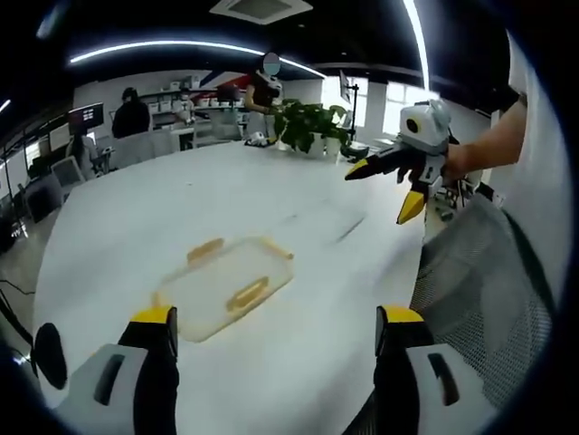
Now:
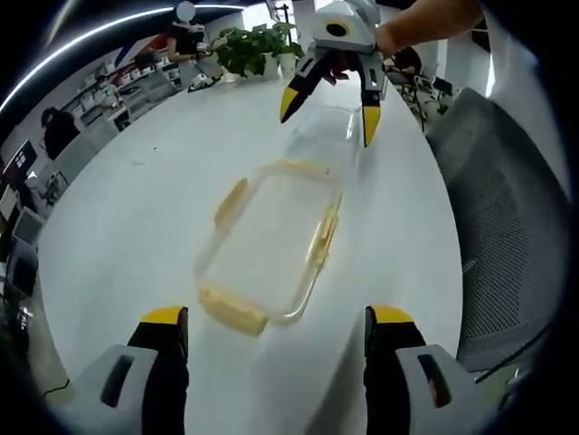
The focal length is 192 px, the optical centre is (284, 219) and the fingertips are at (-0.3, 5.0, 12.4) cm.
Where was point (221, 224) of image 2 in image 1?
[191, 262]
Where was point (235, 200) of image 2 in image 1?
[208, 250]
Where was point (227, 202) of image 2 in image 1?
[202, 249]
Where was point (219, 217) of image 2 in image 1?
[191, 256]
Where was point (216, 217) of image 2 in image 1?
[189, 255]
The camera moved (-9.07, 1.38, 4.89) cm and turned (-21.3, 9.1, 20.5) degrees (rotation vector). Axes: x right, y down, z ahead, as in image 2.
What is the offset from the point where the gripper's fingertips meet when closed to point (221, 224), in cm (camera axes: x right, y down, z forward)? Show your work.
In image 1: (191, 262)
Lens distortion: too large to triangulate
Depth ≈ 18.2 cm
Right of the camera ≈ -6.3 cm
Down from the camera ≈ 0.5 cm
Offset = (right, down, depth) − fingertips = (-6.3, 0.5, 18.2) − (-0.3, 5.0, 12.4) = (-6.0, -4.5, 5.8) cm
Between the fingers? no
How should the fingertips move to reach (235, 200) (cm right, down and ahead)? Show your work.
In image 1: (208, 250)
Lens distortion: small
Without the rotation = (208, 250) rotated by (21.3, -9.1, -20.5) degrees = (176, 211)
Parallax in x = 176 − 235 = -59 px
Pixels from centre = 176 − 284 = -108 px
Depth = (focal length × move right − pixels from centre × move ahead) ÷ parallax = (192 × (-9.07) − (-108) × 4.89) ÷ (-59) = (-1741.44 − (-528.12)) ÷ (-59) = -1213.32 ÷ (-59) = 20.6 cm
Right of the camera ≈ -5.4 cm
Down from the camera ≈ -2.0 cm
Offset = (right, down, depth) − fingertips = (-5.4, -2.0, 20.6) − (-0.3, 5.0, 12.4) = (-5.1, -7.0, 8.2) cm
Between the fingers? no
